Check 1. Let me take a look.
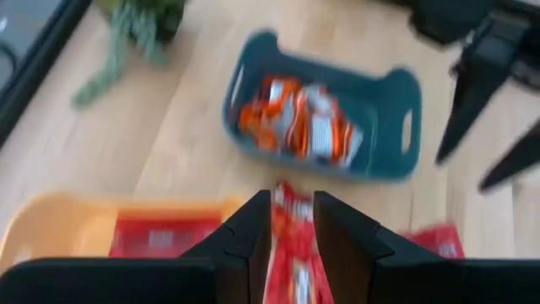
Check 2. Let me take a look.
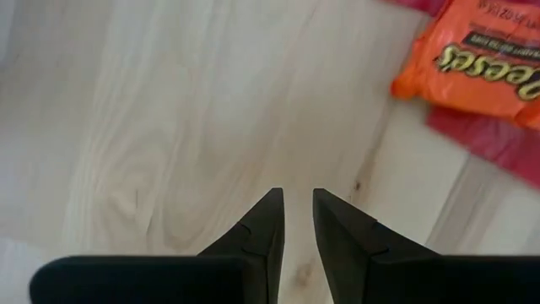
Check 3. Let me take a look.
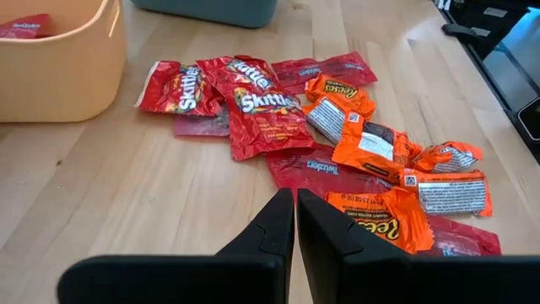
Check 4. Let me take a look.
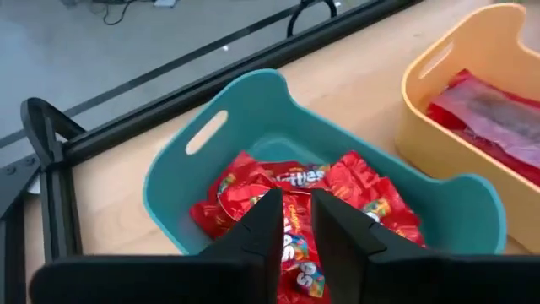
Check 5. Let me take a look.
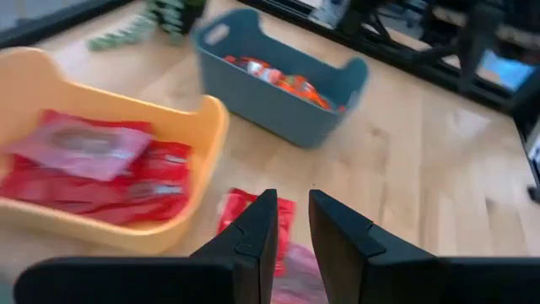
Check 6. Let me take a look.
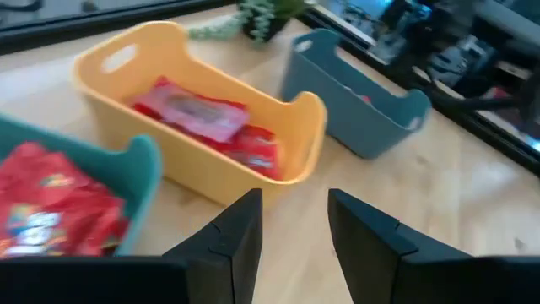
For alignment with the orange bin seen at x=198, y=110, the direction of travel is left.
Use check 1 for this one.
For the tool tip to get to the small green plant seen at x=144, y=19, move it 6.1 inches to the left, 3.7 inches up and 9.5 inches forward.
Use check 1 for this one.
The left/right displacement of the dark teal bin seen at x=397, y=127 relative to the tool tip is 5.5 inches to the right.
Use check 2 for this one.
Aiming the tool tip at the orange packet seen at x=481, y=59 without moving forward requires 3.0 inches to the right and 2.1 inches up.
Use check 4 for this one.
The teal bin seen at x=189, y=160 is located 5.3 inches from the end effector's fingertips.
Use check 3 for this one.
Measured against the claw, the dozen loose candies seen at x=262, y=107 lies left.
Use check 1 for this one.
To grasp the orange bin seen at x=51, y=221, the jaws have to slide left.
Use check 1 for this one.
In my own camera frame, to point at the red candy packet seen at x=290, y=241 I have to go down.
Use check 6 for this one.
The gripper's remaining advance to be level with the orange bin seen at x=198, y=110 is 7.3 inches.
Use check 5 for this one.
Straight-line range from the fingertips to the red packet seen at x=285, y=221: 6.4 inches.
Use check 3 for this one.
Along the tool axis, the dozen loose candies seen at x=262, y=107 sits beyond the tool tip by 5.2 inches.
